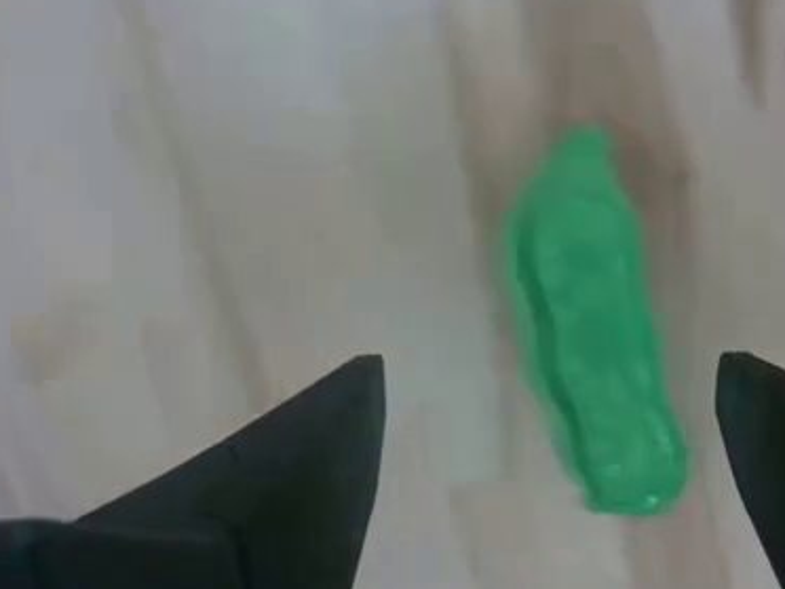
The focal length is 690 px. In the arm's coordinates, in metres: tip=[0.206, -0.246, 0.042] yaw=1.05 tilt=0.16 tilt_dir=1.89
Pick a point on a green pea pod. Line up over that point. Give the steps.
Green pea pod: at (589, 336)
Spot straight below the gripper: (512, 295)
Error right in the image: about 0.016 m
Error up in the image: about -0.008 m
Image right, in the arm's axes = (cos(yaw), sin(yaw)) = (cos(1.05), sin(1.05)) = (0.498, 0.867)
Image up, in the arm's axes = (-sin(yaw), cos(yaw)) = (-0.867, 0.498)
Move = error right * image right + error up * image up = 0.016 * (0.498, 0.867) + (-0.008) * (-0.867, 0.498) = (0.015, 0.010) m
Goal = tip + move = (0.206, -0.246) + (0.015, 0.010) = (0.221, -0.236) m
Length of the move = sqrt(0.015^2 + 0.010^2) = 0.018 m
Lined up before the move (within 0.02 m)? 0.018 < 0.02, so yes
